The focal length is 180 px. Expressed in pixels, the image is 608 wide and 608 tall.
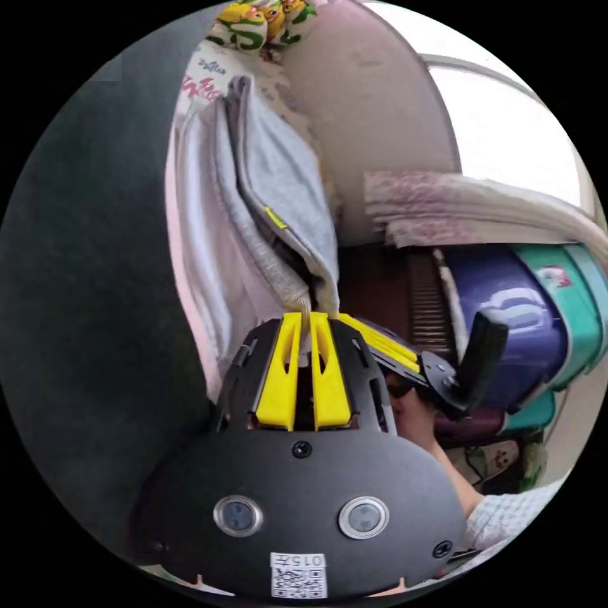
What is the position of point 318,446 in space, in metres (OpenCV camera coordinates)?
(0.004, 0.043, 0.046)

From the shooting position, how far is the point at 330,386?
2.84 inches

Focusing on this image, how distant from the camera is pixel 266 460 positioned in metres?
0.04

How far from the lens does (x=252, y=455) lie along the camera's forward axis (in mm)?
43

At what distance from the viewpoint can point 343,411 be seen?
0.06 meters

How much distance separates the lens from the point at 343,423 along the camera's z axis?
0.06 metres

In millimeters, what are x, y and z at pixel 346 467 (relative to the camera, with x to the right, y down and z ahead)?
(12, 47, 40)

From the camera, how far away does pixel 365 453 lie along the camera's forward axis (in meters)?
0.04

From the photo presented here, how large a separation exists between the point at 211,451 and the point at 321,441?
37 millimetres

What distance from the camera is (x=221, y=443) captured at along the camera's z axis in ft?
0.15

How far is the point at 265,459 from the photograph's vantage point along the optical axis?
0.139ft

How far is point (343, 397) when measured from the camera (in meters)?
0.07

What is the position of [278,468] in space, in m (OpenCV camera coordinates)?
(-0.008, 0.047, 0.040)
